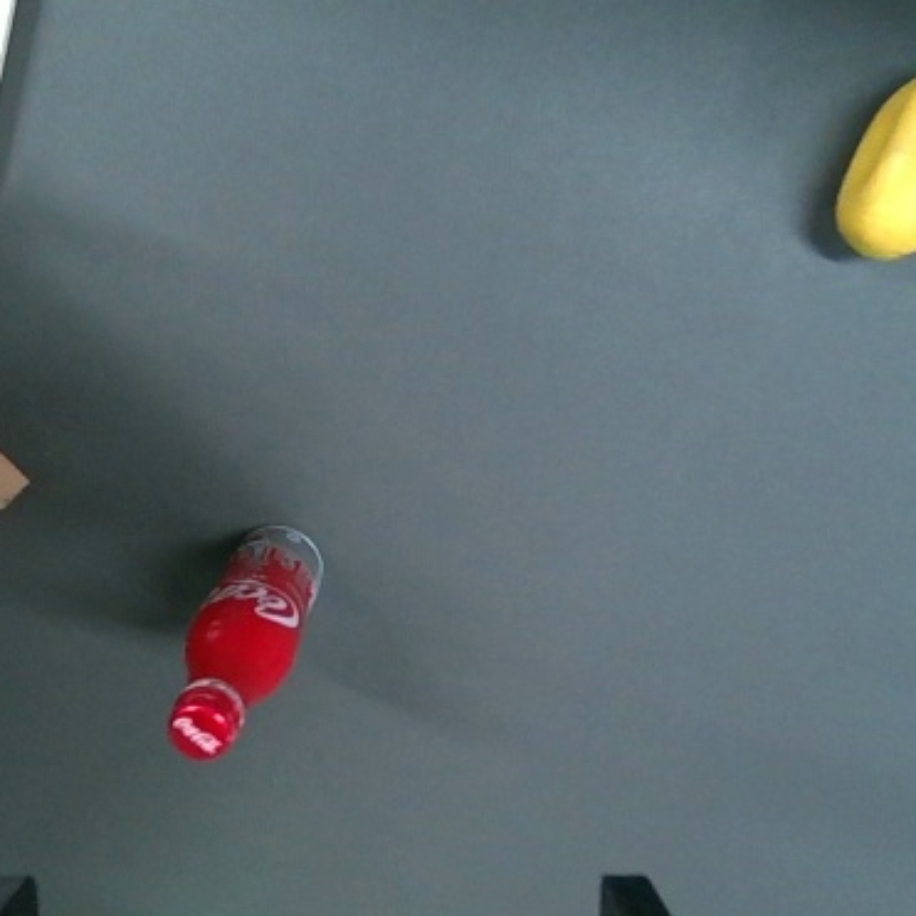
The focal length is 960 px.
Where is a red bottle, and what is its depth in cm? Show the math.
Position in the image: (245, 635)
Endpoints: (196, 620), (289, 666)
Apparent span = sqrt((289 - 196)^2 + (666 - 620)^2) = 104 px
Physical span ≈ 4.9 cm
Depth = focal length * physical span / apparent span = 960 * 4.9 / 104 = 45.2 cm
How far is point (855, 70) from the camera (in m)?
0.455
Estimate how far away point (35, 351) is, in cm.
52.8
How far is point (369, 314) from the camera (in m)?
0.510
